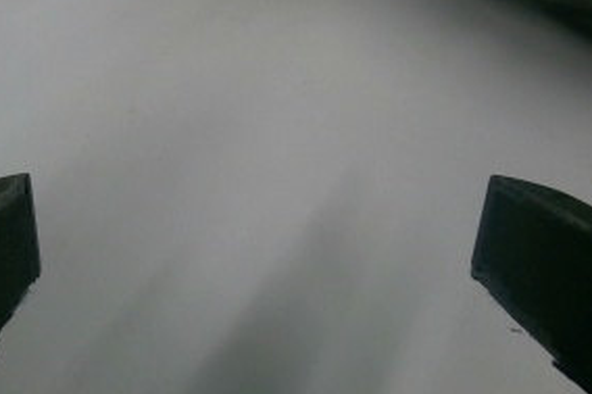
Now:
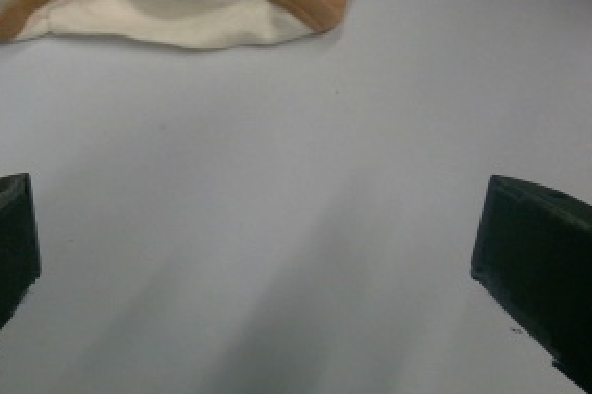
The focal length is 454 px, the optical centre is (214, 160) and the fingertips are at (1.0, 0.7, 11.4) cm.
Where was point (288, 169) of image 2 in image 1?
[272, 164]
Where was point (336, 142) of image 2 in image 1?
[320, 137]
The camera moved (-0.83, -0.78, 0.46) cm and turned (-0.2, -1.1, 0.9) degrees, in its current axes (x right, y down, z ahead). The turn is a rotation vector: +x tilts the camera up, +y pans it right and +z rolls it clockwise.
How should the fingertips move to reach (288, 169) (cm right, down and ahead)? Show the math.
Match in image 1: (272, 164)
Lens distortion: small
With the camera's turn undone = (272, 164) rotated by (0.2, 1.1, -0.9) degrees = (281, 161)
Shift in y = 161 - 169 = -8 px, too small to triangulate
Depth ≈ 16.5 cm
Right of the camera = (x - centre x) × depth / focal length = (288 - 214) × 16.5 / 454 = 2.7 cm
Down from the camera = (y - centre y) × depth / focal length = (169 - 160) × 16.5 / 454 = 0.3 cm
From the fingertips = (right, down, depth) - fingertips = (2.7, 0.3, 16.5) - (1.0, 0.7, 11.4) = (1.7, -0.4, 5.1) cm
Would closing now pinch that exact spot? no
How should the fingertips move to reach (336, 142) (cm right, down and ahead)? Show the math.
Match in image 1: (320, 137)
Lens distortion: small
With the camera's turn undone = (320, 137) rotated by (0.2, 1.1, -0.9) degrees = (329, 134)
Shift in y = 134 - 142 = -8 px, too small to triangulate
Depth ≈ 17.4 cm
Right of the camera = (x - centre x) × depth / focal length = (336 - 214) × 17.4 / 454 = 4.7 cm
Down from the camera = (y - centre y) × depth / focal length = (142 - 160) × 17.4 / 454 = -0.7 cm
From the fingertips = (right, down, depth) - fingertips = (4.7, -0.7, 17.4) - (1.0, 0.7, 11.4) = (3.7, -1.4, 6.0) cm
Would closing now pinch that exact spot? no
